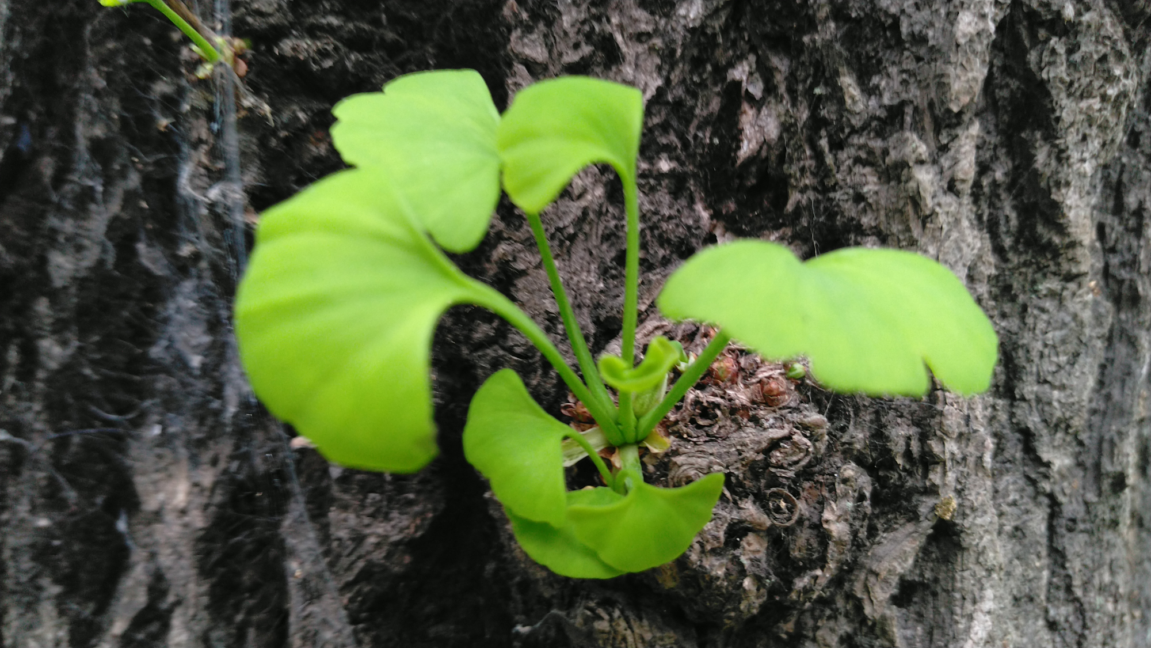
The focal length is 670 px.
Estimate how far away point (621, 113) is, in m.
0.119
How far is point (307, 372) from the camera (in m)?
0.084
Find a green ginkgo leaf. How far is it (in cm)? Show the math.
Position in the image: (842, 315)
Edge pixels: (670, 278), (994, 347)
Apparent size = sqrt((994 - 670)^2 + (347 - 278)^2) = 331 px
Real size ≈ 4.7 cm
Depth = focal length * real size / apparent size = 670 * 4.7 / 331 = 9.5 cm
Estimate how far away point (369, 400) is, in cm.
8.1
